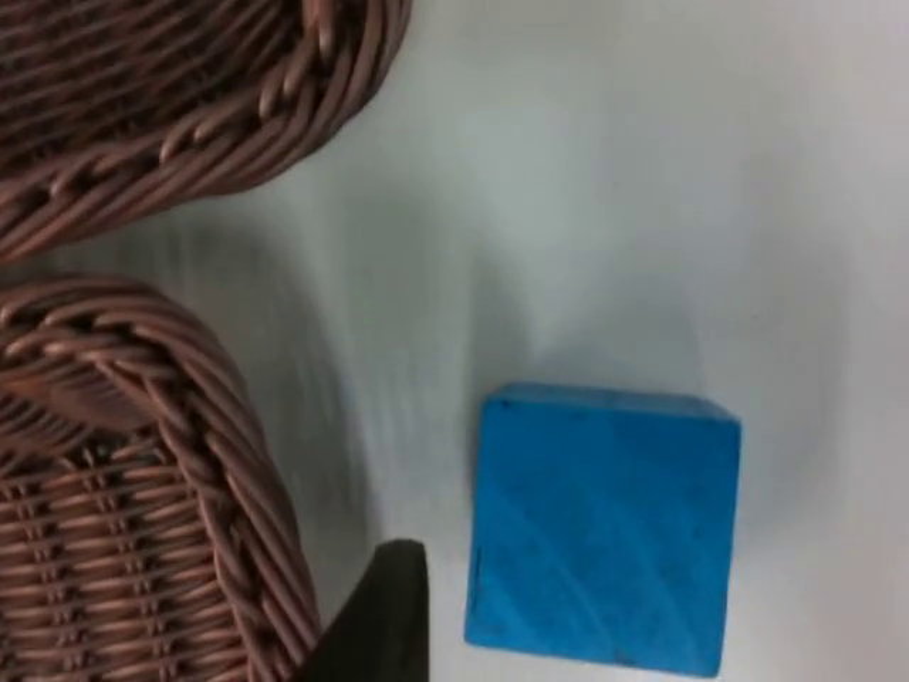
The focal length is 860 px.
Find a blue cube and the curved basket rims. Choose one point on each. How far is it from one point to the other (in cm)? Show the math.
Blue cube: pixel (605, 526), depth ≈ 16.6 cm
Curved basket rims: pixel (213, 471), depth ≈ 16.1 cm
Gap in the image plane ≈ 7.4 cm
Depth gap = 16.6 - 16.1 = 0.5 cm
Straight-line distance = √(gap in the image plane² + depth gap²) = √(7.4² + 0.5²) = 7.4 cm
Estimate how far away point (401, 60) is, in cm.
22.0
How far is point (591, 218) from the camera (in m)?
0.213
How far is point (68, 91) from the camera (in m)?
0.217
